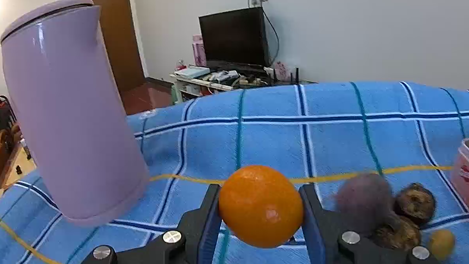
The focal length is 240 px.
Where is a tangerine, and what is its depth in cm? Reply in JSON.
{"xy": [261, 206], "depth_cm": 9.4}
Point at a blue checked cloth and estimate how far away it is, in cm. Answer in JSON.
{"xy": [335, 133], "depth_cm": 27.9}
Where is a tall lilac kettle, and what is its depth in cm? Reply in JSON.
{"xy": [68, 110], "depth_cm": 17.0}
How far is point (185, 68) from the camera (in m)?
2.367
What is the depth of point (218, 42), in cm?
197.2
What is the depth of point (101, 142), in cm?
20.4
